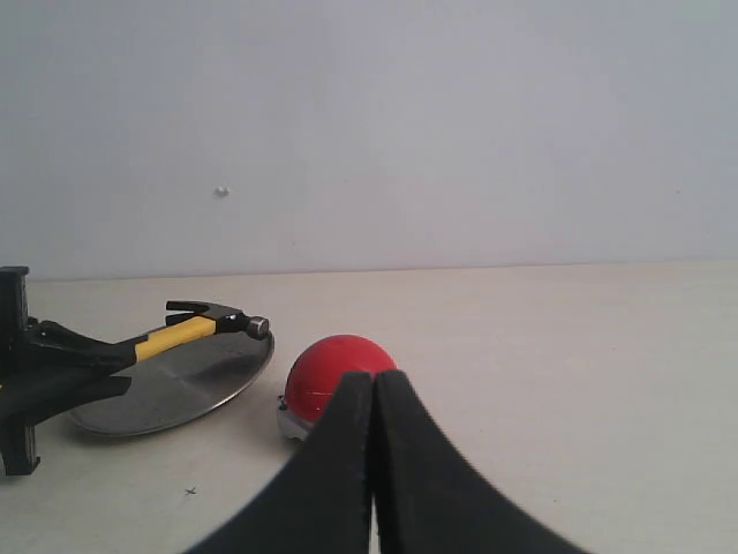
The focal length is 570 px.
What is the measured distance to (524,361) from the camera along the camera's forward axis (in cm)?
52.1

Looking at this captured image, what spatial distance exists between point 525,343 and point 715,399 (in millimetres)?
162

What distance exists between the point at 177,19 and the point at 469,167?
1.325ft

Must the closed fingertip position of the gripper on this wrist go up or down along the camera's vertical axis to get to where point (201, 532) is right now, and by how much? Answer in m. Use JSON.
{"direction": "down", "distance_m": 0.158}

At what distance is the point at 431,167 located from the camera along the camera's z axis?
0.695 meters

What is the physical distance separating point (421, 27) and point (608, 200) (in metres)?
0.286

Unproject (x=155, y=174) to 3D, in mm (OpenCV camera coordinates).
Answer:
(-306, -116, 824)

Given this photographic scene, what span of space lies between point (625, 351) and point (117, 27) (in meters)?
0.704

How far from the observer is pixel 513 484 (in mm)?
389

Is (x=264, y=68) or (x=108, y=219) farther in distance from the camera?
(x=108, y=219)

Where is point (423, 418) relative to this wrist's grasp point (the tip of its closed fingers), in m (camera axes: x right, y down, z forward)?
(0.008, -0.007, -0.025)

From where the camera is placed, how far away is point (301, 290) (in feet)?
2.503

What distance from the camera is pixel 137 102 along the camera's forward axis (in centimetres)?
77.6

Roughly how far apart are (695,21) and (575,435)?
414mm

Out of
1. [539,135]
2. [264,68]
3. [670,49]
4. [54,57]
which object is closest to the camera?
[670,49]

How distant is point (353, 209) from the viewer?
0.753 metres

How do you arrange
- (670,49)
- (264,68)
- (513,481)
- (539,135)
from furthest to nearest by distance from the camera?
(264,68), (539,135), (670,49), (513,481)

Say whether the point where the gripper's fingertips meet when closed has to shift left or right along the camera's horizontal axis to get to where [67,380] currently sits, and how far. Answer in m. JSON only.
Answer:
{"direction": "left", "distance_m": 0.210}

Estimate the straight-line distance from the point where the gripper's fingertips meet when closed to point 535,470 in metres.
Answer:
0.321

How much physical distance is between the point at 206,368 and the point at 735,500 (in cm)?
46.8

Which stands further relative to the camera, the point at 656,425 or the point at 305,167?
the point at 305,167

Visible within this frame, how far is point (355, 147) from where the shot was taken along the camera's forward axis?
0.712 m

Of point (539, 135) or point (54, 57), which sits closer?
point (539, 135)

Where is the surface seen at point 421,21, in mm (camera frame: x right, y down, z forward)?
(59, -254, 621)

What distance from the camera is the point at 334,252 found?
0.791m

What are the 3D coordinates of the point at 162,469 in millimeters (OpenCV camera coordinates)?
(-167, 173, 465)

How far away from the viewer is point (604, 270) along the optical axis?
0.669 meters
